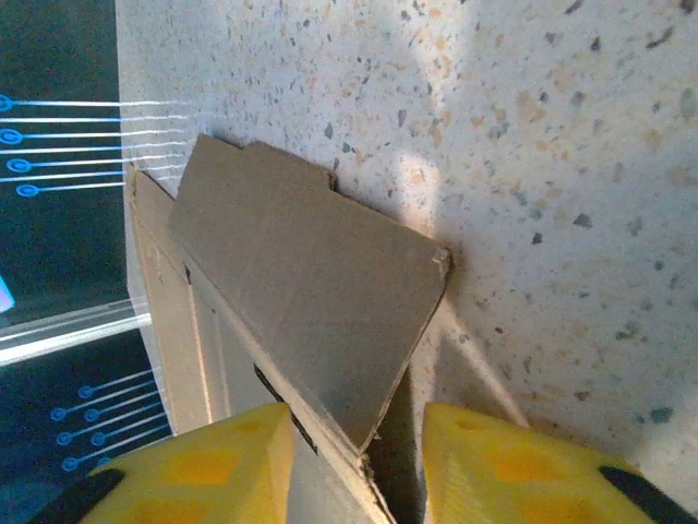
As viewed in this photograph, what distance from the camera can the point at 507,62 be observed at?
7.1 centimetres

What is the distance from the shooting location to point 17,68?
31.3cm

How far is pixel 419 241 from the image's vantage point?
91mm

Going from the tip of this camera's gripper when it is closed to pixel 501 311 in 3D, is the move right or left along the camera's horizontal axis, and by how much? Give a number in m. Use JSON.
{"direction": "right", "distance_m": 0.028}

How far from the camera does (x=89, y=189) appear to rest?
44.7 centimetres

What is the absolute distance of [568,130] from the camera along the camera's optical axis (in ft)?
0.21

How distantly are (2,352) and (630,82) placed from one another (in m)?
0.78

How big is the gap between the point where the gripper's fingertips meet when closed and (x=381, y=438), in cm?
4.3

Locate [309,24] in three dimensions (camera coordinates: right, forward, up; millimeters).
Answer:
(-11, 115, 65)

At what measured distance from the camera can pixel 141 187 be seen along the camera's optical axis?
1.168 feet

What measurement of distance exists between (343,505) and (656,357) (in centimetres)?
12.8

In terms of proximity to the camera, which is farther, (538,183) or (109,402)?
(109,402)

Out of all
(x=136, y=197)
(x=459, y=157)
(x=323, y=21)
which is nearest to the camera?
(x=459, y=157)

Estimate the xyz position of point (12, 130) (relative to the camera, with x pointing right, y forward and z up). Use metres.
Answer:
(-0.283, 0.354, 0.114)

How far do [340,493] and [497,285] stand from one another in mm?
110

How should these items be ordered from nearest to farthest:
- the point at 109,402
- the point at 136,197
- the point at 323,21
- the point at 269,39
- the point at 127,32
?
the point at 323,21, the point at 269,39, the point at 127,32, the point at 136,197, the point at 109,402

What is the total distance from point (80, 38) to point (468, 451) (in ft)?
1.26

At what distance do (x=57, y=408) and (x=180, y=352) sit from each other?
415 millimetres

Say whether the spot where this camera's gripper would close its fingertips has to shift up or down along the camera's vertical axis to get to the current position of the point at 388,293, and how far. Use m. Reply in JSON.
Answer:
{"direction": "up", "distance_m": 0.029}

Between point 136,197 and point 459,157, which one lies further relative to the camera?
point 136,197

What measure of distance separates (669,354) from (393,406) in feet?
0.24

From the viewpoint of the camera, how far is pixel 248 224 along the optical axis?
14.4 cm

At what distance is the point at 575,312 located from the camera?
2.78 inches

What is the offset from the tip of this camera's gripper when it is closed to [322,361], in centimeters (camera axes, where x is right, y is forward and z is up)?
(-0.9, 1.6, 1.0)

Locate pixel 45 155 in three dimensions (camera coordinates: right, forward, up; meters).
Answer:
(-0.281, 0.388, 0.102)

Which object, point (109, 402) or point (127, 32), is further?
point (109, 402)

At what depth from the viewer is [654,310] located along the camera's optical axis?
6.1cm
